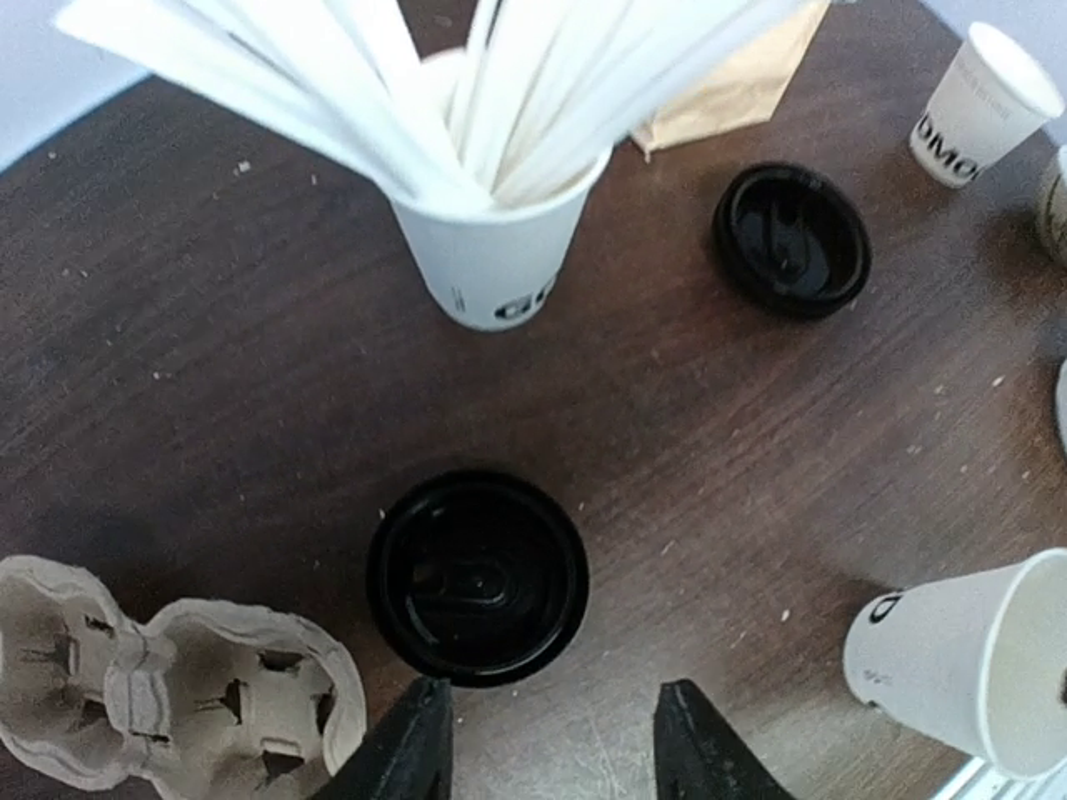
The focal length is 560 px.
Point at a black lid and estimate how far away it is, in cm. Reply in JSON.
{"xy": [475, 567], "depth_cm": 23.3}
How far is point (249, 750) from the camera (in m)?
0.200
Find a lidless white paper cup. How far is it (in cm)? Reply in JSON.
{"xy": [490, 265], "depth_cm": 19.9}
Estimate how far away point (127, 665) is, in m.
0.176
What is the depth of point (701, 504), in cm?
25.5
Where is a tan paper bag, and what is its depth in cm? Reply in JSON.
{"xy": [739, 95], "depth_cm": 28.6}
